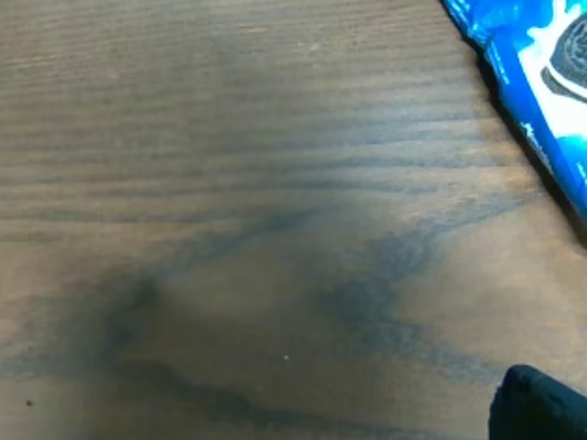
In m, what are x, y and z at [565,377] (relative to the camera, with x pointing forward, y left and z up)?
(0.192, -0.078, -0.046)

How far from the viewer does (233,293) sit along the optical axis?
0.199m

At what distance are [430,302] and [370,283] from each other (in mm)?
19

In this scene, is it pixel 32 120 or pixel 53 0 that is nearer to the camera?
pixel 32 120

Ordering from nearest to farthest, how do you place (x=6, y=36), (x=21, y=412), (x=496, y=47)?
(x=21, y=412) → (x=496, y=47) → (x=6, y=36)

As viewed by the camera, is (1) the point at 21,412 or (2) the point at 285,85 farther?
(2) the point at 285,85

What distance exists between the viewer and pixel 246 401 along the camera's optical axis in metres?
0.187

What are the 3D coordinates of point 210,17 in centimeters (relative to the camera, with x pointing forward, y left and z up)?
(23.6, 3.3, 8.1)

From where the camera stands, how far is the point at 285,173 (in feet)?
0.700

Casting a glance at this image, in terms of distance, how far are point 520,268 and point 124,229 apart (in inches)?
5.08

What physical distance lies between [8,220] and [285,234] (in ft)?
0.323

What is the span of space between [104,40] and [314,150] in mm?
97

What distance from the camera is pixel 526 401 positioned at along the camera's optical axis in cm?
9.1

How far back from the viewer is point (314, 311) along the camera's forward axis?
197 millimetres

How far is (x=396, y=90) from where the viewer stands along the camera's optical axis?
22.5cm

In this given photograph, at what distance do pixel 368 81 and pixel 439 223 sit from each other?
0.193ft

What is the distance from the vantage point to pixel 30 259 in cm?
20.1

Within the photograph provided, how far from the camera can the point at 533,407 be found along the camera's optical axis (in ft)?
0.293

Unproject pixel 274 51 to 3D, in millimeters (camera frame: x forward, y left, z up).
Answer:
(231, 8, 65)

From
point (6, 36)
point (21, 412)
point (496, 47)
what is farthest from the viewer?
point (6, 36)

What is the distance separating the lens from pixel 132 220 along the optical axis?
0.207m

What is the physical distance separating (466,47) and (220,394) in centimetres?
15.1

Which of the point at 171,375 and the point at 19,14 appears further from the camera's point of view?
the point at 19,14
